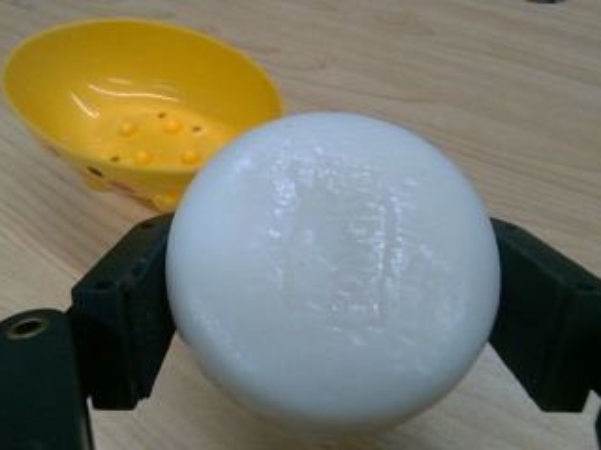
<question>The round white soap bar at (x=333, y=272) — depth?
(A) 7.3cm
(B) 0.9cm
(C) 1.8cm
(D) 3.6cm</question>
<answer>A</answer>
<question>Which is farther out, point (x=310, y=201) or point (x=598, y=254)?
(A) point (x=598, y=254)
(B) point (x=310, y=201)</question>
<answer>A</answer>
<question>Does point (x=299, y=381) appear closer to the camera than the yellow dish at (x=134, y=104) in this picture?
(A) No
(B) Yes</question>
<answer>B</answer>
<question>Which one's further back, point (x=154, y=225) or point (x=218, y=32)?
(A) point (x=218, y=32)
(B) point (x=154, y=225)</question>
<answer>A</answer>
<question>I need the actual distance from point (x=541, y=370) to point (x=154, y=225), not the on-screen one.
(A) 1.9cm
(B) 3.1cm
(C) 5.0cm
(D) 8.1cm</question>
<answer>D</answer>
